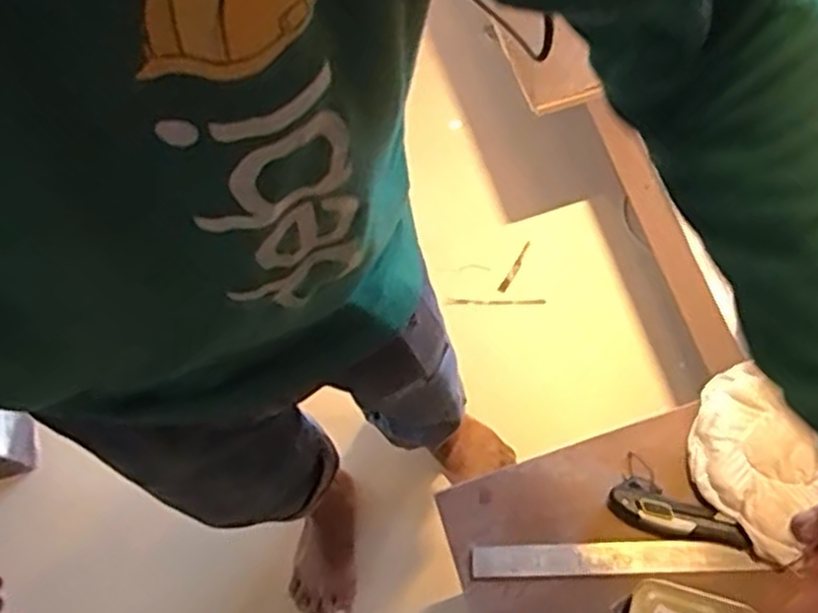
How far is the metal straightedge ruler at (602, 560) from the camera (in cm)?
77.0
